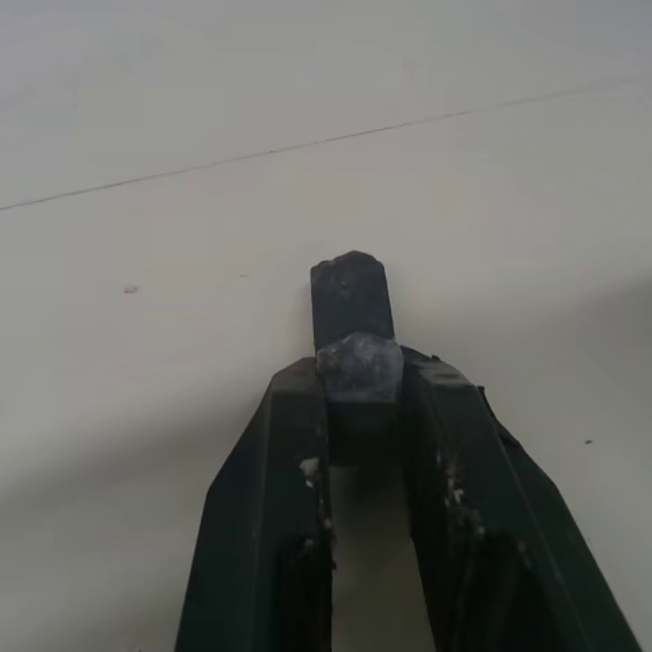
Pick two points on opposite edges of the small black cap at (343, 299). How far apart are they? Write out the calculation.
Physical span: about 1.4 cm
Edge pixels: (313, 304), (388, 292)
Span in pixels = sqrt((388 - 313)^2 + (304 - 292)^2) = 76 px
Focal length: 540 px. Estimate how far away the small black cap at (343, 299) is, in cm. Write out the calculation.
Depth = focal length * physical span / span in pixels = 540 * 1.4 / 76 = 9.9 cm
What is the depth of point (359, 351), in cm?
9.0
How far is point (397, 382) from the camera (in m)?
0.087
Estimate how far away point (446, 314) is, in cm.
11.7
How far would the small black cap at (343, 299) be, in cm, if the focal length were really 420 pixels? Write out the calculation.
Depth = focal length * physical span / span in pixels = 420 * 1.4 / 76 = 7.7 cm
